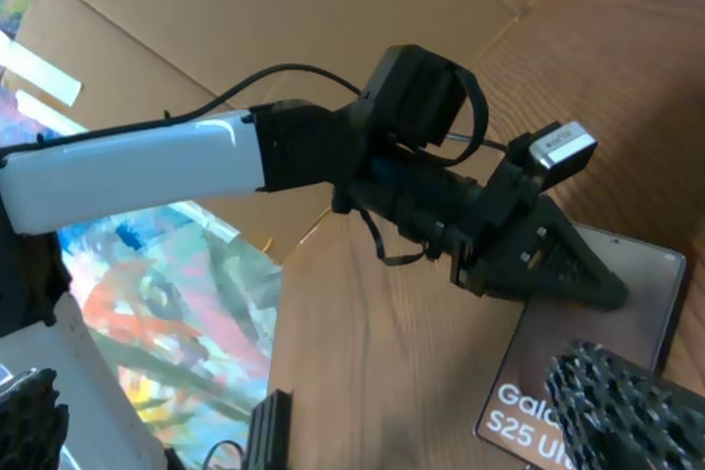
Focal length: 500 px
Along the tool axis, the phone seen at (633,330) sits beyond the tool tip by 183mm.
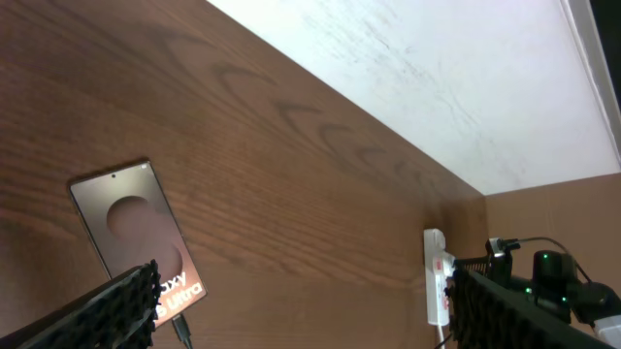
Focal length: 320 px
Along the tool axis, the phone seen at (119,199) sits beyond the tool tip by 201mm.
